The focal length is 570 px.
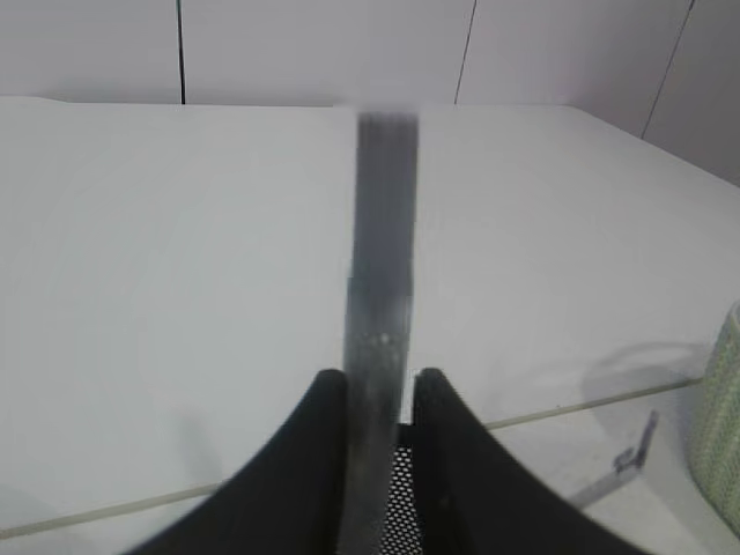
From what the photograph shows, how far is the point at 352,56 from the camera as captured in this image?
0.786 m

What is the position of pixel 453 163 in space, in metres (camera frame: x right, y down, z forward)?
(0.096, -0.110, 0.658)

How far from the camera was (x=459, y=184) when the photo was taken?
0.607 metres

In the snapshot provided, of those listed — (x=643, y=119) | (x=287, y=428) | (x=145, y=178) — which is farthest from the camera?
(x=643, y=119)

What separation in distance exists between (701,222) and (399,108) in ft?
1.373

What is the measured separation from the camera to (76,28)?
0.659 metres

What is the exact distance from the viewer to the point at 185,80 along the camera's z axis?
73.0cm

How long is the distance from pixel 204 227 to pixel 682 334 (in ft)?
1.230

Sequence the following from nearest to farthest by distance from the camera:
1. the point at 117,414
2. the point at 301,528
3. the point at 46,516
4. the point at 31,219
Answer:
the point at 301,528
the point at 46,516
the point at 117,414
the point at 31,219

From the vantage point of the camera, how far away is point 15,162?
0.524m

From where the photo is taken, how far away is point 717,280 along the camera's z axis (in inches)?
19.42

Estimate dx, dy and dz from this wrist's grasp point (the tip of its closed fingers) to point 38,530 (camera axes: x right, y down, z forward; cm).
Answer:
(-13.9, 8.0, 11.6)

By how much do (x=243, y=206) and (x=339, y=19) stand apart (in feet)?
1.221

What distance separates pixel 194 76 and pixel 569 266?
522 mm

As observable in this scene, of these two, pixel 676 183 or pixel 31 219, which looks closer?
pixel 31 219

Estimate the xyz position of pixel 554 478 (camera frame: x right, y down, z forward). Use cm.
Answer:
(9.4, 11.2, 29.2)

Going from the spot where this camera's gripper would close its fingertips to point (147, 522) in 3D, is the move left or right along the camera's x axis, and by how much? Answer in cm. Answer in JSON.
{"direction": "left", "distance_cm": 9.8}

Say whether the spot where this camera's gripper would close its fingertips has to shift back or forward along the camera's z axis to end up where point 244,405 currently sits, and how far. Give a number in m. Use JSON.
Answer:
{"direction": "forward", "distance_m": 0.187}

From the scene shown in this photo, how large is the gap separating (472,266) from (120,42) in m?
0.510

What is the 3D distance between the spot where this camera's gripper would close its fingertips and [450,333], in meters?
0.268

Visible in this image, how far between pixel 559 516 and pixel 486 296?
0.364 metres

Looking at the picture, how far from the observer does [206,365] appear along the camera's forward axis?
1.082ft

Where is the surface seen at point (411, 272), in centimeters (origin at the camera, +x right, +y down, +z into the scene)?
(3.2, 1.1, 44.4)

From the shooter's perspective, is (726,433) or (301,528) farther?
(726,433)

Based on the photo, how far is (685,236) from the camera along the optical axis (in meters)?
0.562

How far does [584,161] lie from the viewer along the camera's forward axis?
0.720 m

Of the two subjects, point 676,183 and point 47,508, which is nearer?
point 47,508
